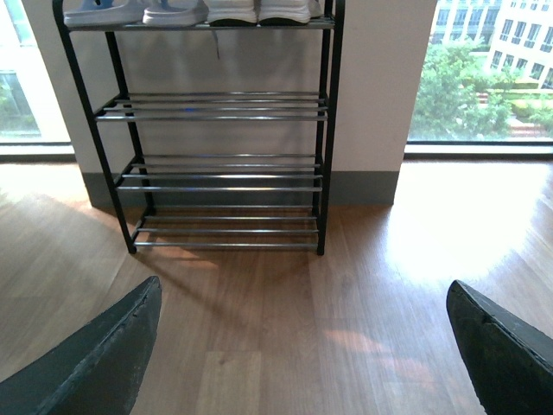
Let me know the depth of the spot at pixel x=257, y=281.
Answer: around 80.2 cm
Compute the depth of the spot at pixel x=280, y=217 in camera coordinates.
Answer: around 102.0 cm
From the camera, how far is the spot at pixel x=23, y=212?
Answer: around 106.2 cm
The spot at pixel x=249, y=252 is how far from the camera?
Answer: around 89.0 cm
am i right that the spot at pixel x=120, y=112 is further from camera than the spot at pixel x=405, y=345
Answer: yes
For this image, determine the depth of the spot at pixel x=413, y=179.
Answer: around 124.0 cm
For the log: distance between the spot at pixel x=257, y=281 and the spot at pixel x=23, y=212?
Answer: around 80.3 cm
